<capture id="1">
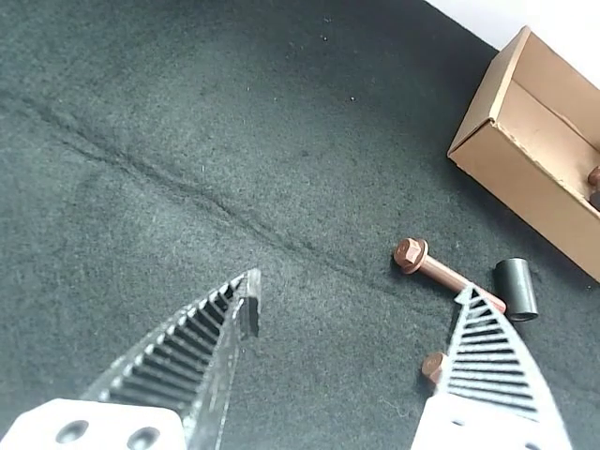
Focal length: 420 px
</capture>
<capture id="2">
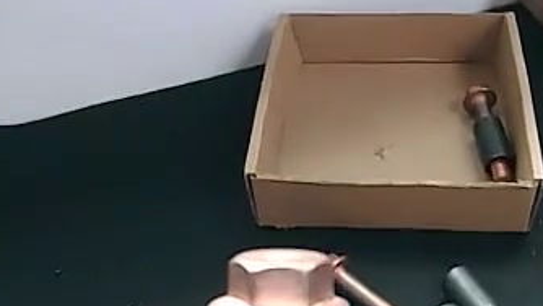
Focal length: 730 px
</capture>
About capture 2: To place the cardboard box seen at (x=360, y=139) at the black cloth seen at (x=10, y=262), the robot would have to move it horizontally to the left in the image.
